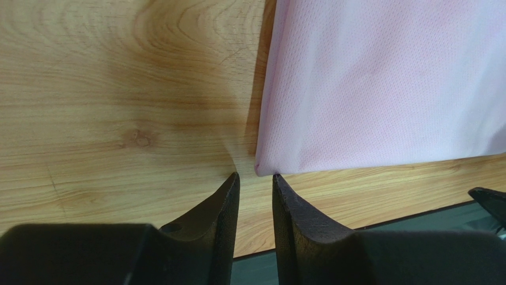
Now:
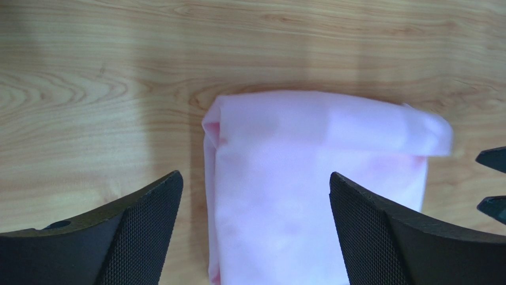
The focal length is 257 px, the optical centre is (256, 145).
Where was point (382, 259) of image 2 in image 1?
on the gripper
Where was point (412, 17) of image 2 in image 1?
out of view
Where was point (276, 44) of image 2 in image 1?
out of view
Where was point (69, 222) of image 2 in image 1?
on the gripper
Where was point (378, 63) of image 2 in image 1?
out of view
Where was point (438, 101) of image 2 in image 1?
out of view
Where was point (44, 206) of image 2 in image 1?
out of view
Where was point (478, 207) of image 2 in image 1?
moved
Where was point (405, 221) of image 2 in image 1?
on the gripper
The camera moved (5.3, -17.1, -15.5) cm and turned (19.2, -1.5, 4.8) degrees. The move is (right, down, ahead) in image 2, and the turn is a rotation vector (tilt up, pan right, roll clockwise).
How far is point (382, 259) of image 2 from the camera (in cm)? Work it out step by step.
In image 1: it moves with the camera, so can't triangulate
Depth ≈ 8.6 cm
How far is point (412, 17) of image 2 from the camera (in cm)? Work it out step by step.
In image 1: out of view, so can't triangulate
Depth ≈ 27.0 cm
